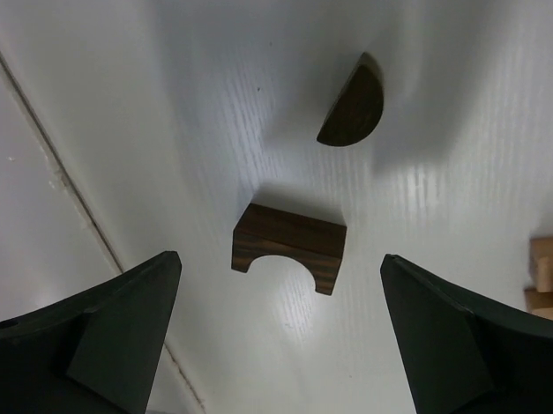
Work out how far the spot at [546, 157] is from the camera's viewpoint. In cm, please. 15.2
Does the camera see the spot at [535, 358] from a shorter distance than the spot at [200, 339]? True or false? true
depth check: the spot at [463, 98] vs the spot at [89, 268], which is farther spot at [89, 268]
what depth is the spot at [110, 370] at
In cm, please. 9.0
